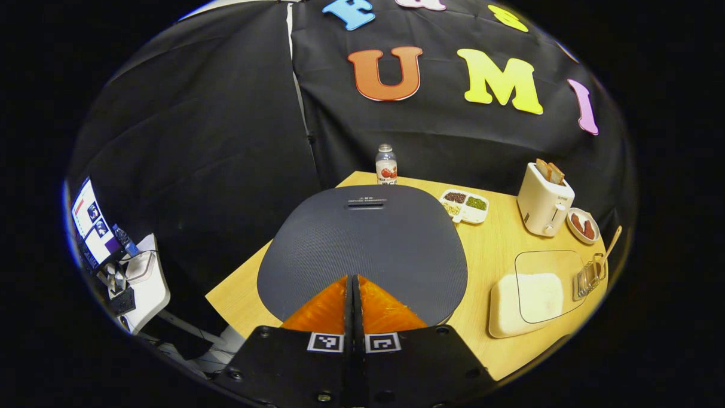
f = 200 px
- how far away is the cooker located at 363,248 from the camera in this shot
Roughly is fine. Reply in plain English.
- Estimated at 180 mm.
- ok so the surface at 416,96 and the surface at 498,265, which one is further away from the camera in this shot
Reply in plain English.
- The surface at 416,96.
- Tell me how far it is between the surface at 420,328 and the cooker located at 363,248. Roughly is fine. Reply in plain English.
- It comes to 115 mm.
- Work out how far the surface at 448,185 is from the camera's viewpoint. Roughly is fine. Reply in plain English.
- 594 mm from the camera.
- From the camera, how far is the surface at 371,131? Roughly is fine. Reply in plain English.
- 677 mm.
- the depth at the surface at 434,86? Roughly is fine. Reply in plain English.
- 510 mm or so.
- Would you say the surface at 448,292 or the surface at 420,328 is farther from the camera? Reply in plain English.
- The surface at 448,292.
